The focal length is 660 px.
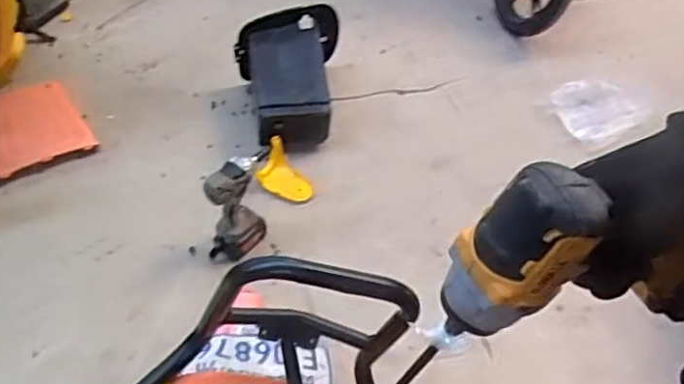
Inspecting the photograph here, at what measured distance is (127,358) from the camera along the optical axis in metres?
1.296

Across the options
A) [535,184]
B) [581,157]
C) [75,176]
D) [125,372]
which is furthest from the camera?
[581,157]

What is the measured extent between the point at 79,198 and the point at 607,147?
1378 millimetres

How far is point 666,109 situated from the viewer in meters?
1.938

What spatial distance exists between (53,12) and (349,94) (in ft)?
3.540

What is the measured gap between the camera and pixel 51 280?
142.1 cm

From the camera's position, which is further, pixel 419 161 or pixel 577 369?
pixel 419 161

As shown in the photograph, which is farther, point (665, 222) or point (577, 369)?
point (577, 369)

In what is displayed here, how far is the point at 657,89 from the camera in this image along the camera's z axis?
6.399 ft

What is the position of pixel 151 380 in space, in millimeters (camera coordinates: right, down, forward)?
(-177, 176, 607)

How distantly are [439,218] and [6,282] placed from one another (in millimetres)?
1011

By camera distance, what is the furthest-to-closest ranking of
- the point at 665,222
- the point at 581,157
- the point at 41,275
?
the point at 581,157, the point at 41,275, the point at 665,222

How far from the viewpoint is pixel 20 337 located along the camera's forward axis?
1.324 m

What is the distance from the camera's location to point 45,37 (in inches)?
80.32

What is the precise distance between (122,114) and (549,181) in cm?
159.8

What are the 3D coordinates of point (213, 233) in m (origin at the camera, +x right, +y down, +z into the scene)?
(-0.299, 0.098, 1.521)

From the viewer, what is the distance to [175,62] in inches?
76.92

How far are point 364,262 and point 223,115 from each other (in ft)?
1.989

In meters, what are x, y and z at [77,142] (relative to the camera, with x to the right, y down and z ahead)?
(-0.695, -0.130, 1.682)

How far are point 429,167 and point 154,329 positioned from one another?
2.611 ft

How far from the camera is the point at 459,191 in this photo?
5.499 ft

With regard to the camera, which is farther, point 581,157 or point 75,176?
point 581,157

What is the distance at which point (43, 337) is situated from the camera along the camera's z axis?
132.3 centimetres
